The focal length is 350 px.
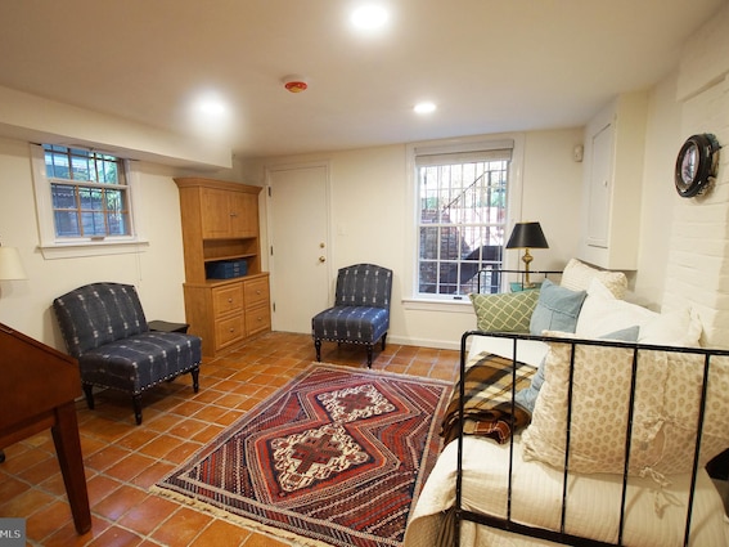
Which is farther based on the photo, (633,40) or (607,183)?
(607,183)

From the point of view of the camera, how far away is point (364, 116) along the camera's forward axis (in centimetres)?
300

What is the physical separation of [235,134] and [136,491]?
3.01 metres

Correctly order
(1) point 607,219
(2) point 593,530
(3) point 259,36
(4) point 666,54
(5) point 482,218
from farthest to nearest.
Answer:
1. (5) point 482,218
2. (1) point 607,219
3. (4) point 666,54
4. (3) point 259,36
5. (2) point 593,530

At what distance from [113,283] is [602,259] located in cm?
411

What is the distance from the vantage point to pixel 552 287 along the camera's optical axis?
9.00 ft

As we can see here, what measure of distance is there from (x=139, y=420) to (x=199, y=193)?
91.3 inches

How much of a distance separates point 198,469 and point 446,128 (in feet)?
11.1

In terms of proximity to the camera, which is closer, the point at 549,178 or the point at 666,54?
the point at 666,54

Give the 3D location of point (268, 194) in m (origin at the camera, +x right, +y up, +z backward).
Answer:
(-1.31, 1.06, -4.73)

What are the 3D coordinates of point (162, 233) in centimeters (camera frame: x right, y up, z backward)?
(-216, 43, -368)

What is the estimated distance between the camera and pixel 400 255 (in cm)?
424

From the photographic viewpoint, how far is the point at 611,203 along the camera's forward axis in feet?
8.67

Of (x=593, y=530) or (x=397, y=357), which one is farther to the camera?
(x=397, y=357)

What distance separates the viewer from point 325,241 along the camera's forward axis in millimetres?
4532

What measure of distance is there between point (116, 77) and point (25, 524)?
2.45 metres

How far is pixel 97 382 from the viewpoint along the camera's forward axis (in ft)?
8.43

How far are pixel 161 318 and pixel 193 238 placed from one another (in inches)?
36.3

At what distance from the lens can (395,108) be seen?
9.28 ft

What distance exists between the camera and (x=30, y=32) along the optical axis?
1586mm

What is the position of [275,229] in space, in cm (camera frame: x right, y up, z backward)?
(-122, 60, -477)

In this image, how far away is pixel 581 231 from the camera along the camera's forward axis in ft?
11.5

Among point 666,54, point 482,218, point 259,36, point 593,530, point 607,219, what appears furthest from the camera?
point 482,218
